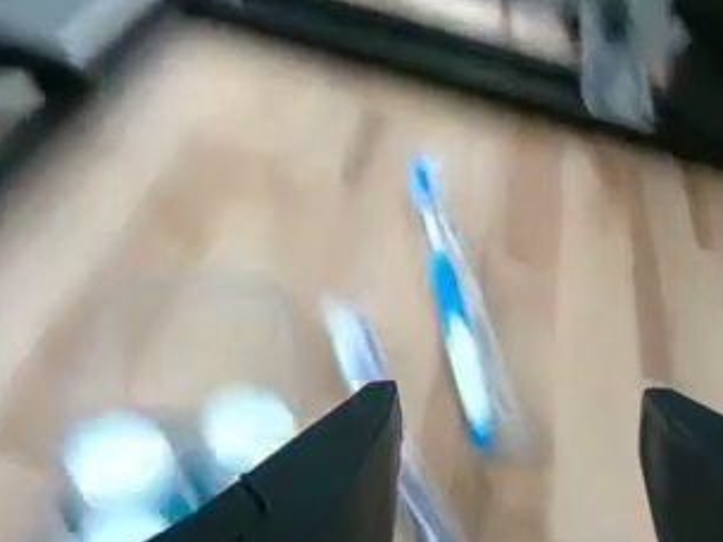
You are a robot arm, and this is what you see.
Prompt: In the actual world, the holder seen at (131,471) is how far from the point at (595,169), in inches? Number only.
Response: 15.4

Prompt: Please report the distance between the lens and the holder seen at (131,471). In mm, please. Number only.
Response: 185

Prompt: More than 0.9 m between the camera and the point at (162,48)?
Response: Nope

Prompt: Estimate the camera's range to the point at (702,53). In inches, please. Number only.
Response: 19.1

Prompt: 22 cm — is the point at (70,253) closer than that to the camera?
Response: Nope

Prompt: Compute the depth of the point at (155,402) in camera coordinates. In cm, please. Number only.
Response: 31.3

